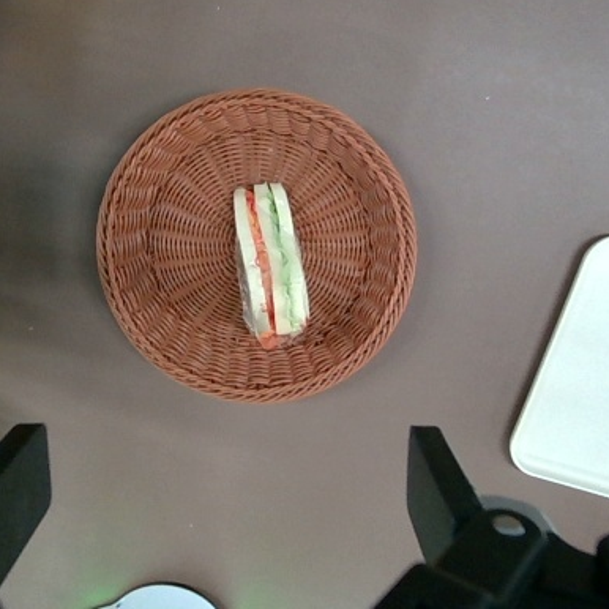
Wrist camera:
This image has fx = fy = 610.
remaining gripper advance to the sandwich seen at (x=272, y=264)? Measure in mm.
361
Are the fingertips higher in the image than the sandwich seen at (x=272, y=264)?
no
